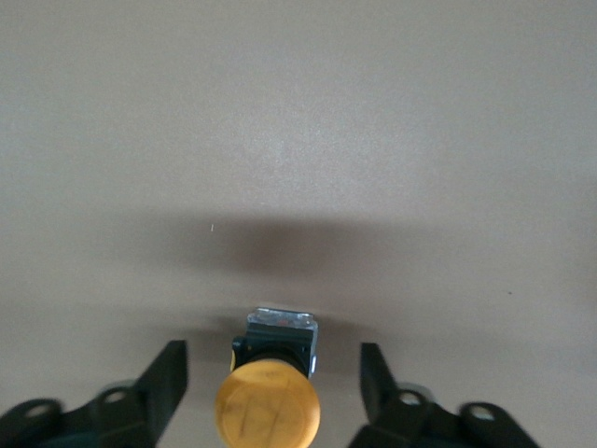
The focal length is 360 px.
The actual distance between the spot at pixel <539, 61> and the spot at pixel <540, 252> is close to 10 cm.
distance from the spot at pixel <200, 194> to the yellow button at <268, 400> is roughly 12 cm
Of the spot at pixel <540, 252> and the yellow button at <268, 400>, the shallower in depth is the yellow button at <268, 400>.
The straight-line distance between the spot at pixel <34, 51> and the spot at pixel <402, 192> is 21 cm.
